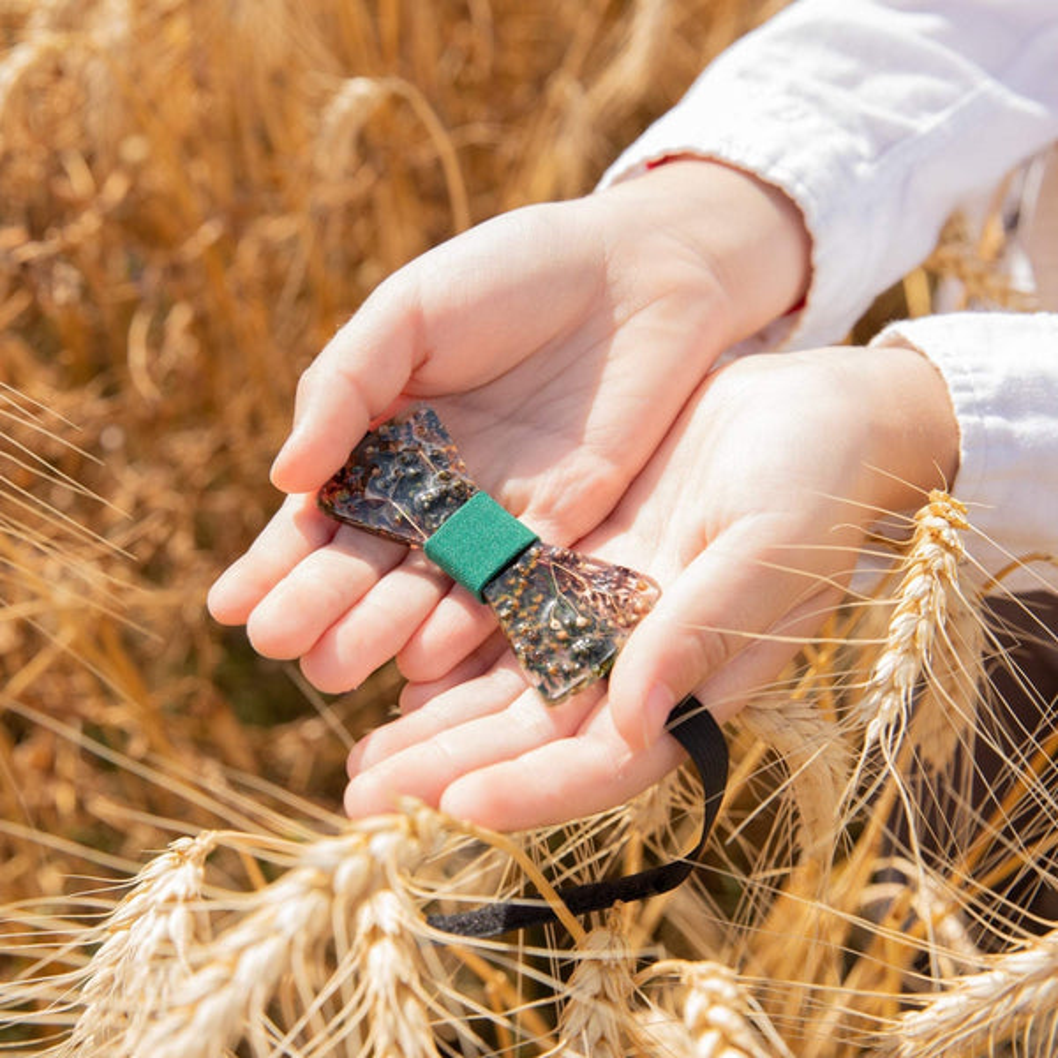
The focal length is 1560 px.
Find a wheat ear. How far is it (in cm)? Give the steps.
Position in the image: (914, 625)
Endpoints: (861, 769), (949, 498)
Span in pixels = sqrt((949 - 861)^2 + (769 - 498)^2) = 285 px
Real span ≈ 7.8 cm
Depth = focal length * real span / span in pixels = 1560 * 7.8 / 285 = 42.7 cm
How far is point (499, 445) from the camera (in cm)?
55.7
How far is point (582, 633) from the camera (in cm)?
49.1
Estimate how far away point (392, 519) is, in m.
0.513
